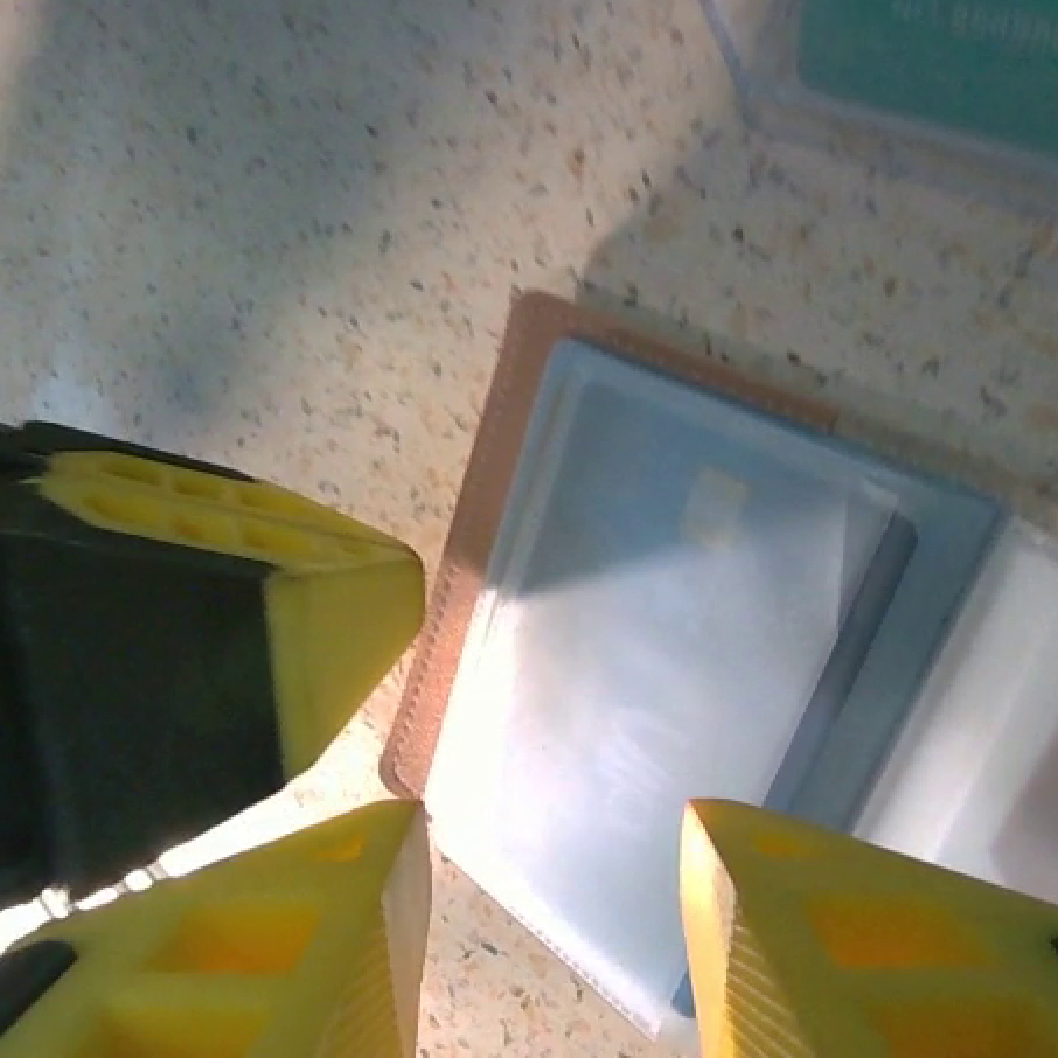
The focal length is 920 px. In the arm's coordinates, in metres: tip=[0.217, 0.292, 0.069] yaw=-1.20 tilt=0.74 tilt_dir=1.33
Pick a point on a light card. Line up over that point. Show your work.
Light card: at (701, 615)
Where the gripper would land: (741, 736)
Error right in the image ≈ -0.006 m
Error up in the image ≈ 0.016 m
Image right, in the arm's axes = (cos(yaw), sin(yaw)) = (cos(-1.20), sin(-1.20)) = (0.362, -0.932)
Image up, in the arm's axes = (-sin(yaw), cos(yaw)) = (0.932, 0.362)
Move = error right × image right + error up × image up = -0.006 × (0.362, -0.932) + 0.016 × (0.932, 0.362) = (0.013, 0.011) m
Target = tip + move = (0.217, 0.292) + (0.013, 0.011) = (0.230, 0.303) m
Distance to move = √(0.013² + 0.011²) = 0.017 m
Lined up to begin with (within 0.02 m)? 0.017 < 0.02, so yes
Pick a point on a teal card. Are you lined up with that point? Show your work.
Teal card: at (1028, 43)
Where the gripper would land: (741, 736)
Error right in the image ≈ 0.035 m
Error up in the image ≈ 0.083 m
Image right, in the arm's axes = (cos(yaw), sin(yaw)) = (cos(-1.20), sin(-1.20)) = (0.362, -0.932)
Image up, in the arm's axes = (-sin(yaw), cos(yaw)) = (0.932, 0.362)
Move = error right × image right + error up × image up = 0.035 × (0.362, -0.932) + 0.083 × (0.932, 0.362) = (0.090, -0.003) m
Target = tip + move = (0.217, 0.292) + (0.090, -0.003) = (0.307, 0.289) m
Distance to move = √(0.090² + (-0.003)²) = 0.090 m
Lined up (within 0.02 m)? 0.090 ≥ 0.02, so no
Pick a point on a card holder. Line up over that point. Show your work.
Card holder: at (491, 442)
Where the gripper would land: (741, 736)
Error right in the image ≈ -0.054 m
Error up in the image ≈ 0.041 m
Image right, in the arm's axes = (cos(yaw), sin(yaw)) = (cos(-1.20), sin(-1.20)) = (0.362, -0.932)
Image up, in the arm's axes = (-sin(yaw), cos(yaw)) = (0.932, 0.362)
Move = error right × image right + error up × image up = -0.054 × (0.362, -0.932) + 0.041 × (0.932, 0.362) = (0.019, 0.065) m
Target = tip + move = (0.217, 0.292) + (0.019, 0.065) = (0.236, 0.357) m
Distance to move = √(0.019² + 0.065²) = 0.068 m
Lined up to begin with (within 0.02 m)? 0.068 ≥ 0.02, so no
